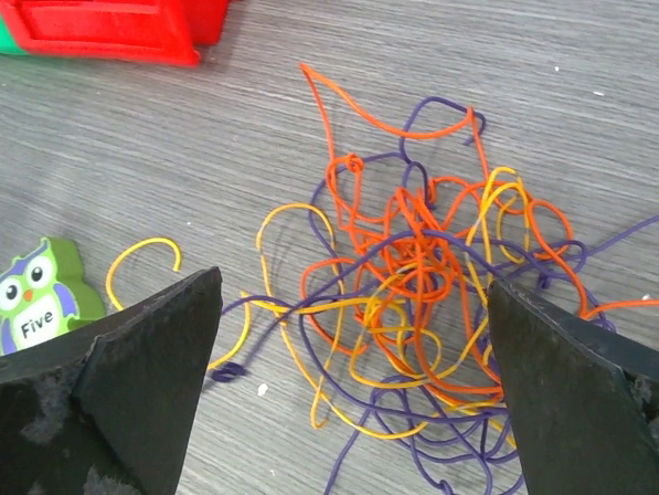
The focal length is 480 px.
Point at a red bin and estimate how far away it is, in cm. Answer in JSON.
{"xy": [106, 11], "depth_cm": 24.0}
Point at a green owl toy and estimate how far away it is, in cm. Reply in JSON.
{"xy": [44, 302], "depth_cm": 25.1}
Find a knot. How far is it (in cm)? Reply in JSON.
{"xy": [230, 370], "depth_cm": 23.5}
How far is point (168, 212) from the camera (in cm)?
26.3
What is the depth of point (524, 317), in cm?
11.5
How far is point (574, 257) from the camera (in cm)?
20.0
